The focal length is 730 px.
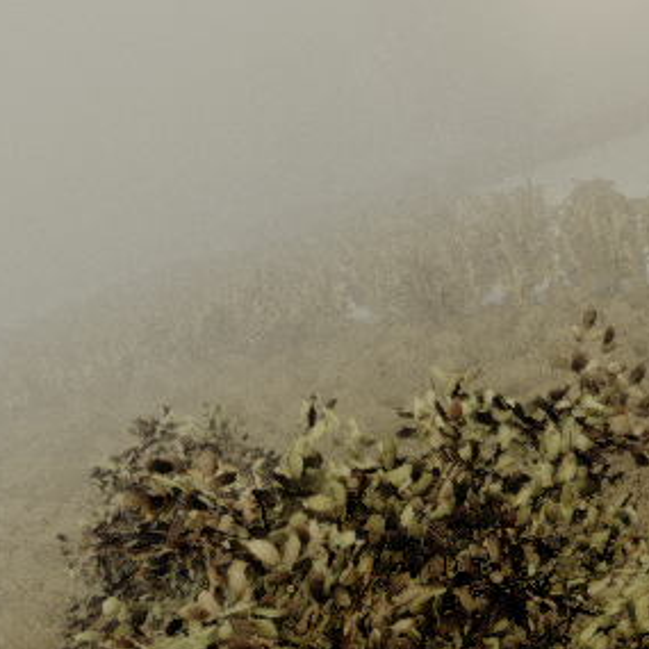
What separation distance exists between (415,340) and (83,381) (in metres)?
13.0

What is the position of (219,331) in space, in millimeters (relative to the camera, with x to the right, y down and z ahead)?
(-2888, 116, 23018)

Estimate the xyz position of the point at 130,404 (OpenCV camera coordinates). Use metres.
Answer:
(-4.88, 2.02, 21.27)

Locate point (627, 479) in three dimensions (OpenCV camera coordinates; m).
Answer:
(3.61, 1.85, 8.29)

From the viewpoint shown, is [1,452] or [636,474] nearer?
[636,474]

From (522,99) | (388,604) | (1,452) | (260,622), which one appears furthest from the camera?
(522,99)

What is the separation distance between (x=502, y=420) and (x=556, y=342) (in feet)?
2.07

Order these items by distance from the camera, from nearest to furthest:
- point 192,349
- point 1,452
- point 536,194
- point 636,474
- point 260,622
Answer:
point 260,622, point 636,474, point 1,452, point 192,349, point 536,194

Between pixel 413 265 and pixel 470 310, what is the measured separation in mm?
2578

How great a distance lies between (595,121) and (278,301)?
2881cm

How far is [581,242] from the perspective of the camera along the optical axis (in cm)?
1553

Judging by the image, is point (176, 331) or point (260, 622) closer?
point (260, 622)

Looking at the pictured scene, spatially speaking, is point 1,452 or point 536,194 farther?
point 536,194

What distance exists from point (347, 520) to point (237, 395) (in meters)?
13.6

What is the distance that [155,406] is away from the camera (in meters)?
19.6

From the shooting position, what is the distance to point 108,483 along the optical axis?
9296 millimetres

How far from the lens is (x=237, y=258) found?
35.0 m

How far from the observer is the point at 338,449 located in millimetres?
11680

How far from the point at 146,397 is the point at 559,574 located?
18.0 metres

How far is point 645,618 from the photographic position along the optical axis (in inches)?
129
